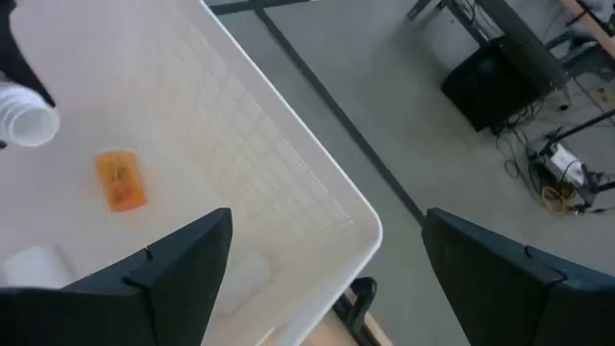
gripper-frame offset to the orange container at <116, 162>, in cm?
Left by 23.7 centimetres / down by 6.5 centimetres / forward by 25.6 centimetres
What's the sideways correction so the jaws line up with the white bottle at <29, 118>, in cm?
Left by 20.3 centimetres
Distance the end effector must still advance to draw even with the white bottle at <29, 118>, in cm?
~11.8 centimetres
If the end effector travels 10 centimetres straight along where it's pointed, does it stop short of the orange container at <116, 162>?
Yes
